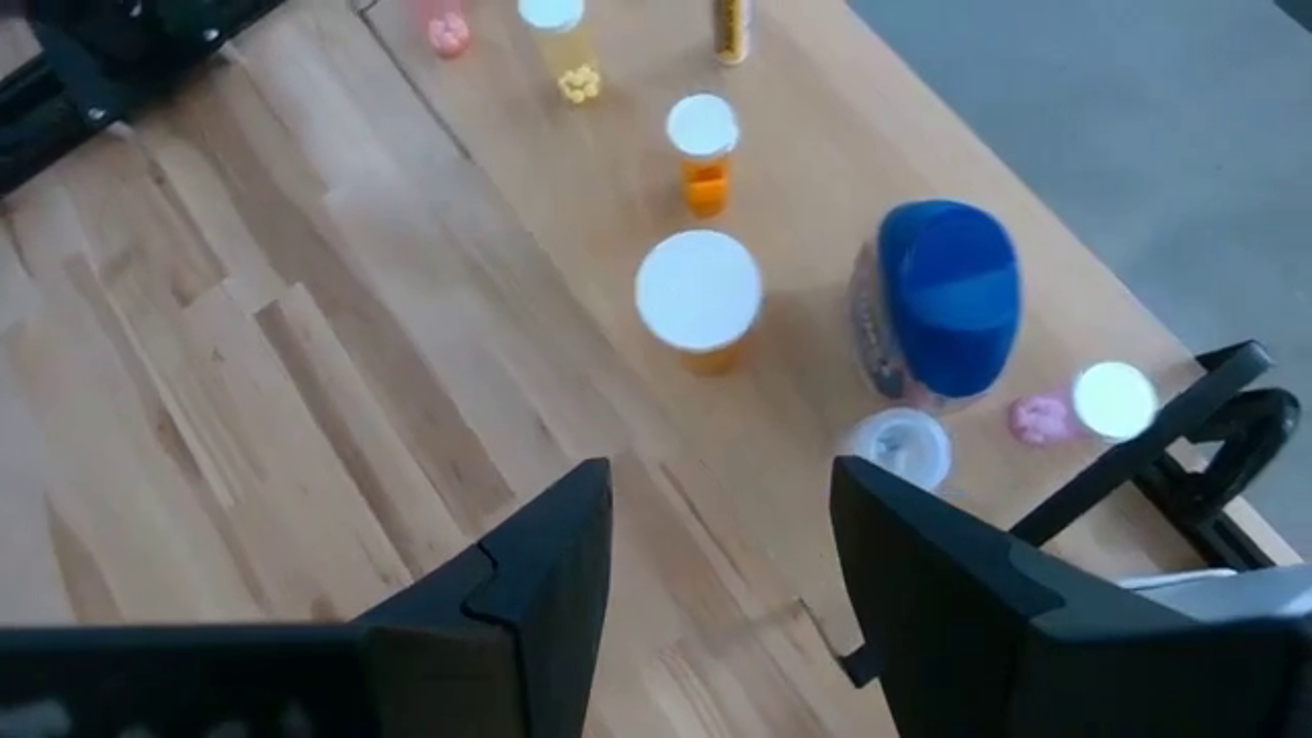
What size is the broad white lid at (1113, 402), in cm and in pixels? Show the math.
Physical span ~ 2.7 cm
Edges: (1073, 402), (1157, 402)
Span in pixels = 1157 - 1073 = 84 px
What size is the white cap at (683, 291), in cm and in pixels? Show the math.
Physical span ~ 4.5 cm
Edges: (636, 291), (761, 291)
Span in pixels = 761 - 636 = 125 px
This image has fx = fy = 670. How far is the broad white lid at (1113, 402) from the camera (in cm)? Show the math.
Depth = focal length * physical span / span in pixels = 670 * 2.7 / 84 = 21.5 cm
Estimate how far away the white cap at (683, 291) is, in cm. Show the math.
Depth = focal length * physical span / span in pixels = 670 * 4.5 / 125 = 24.1 cm
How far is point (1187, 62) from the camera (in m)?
1.355
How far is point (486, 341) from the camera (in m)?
0.469
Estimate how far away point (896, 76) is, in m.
0.321
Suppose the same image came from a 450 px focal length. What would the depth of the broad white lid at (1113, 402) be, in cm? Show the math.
Depth = focal length * physical span / span in pixels = 450 * 2.7 / 84 = 14.5 cm
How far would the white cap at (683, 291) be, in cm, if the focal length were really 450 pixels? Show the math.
Depth = focal length * physical span / span in pixels = 450 * 4.5 / 125 = 16.2 cm
